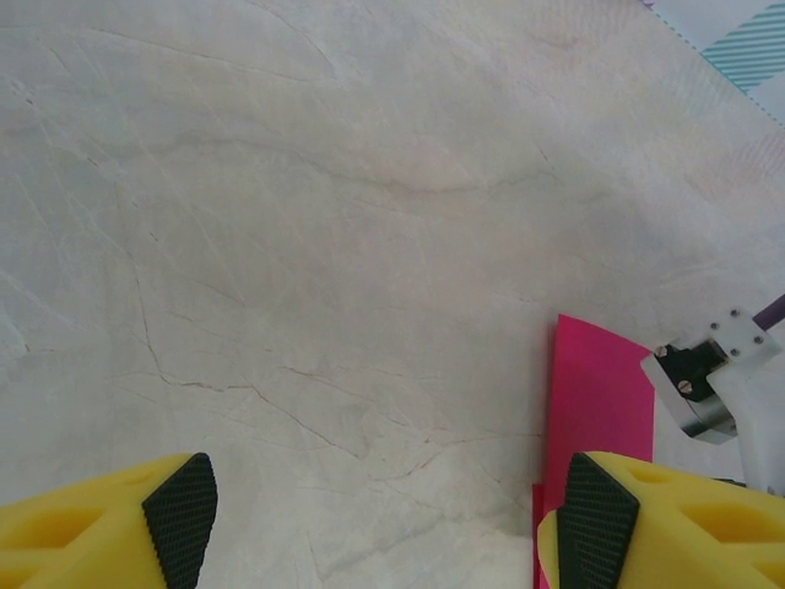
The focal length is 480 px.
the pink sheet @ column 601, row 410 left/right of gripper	right
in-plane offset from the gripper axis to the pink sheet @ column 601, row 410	5.4 inches to the right; 5.0 inches down
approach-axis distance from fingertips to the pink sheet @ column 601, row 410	6.9 inches
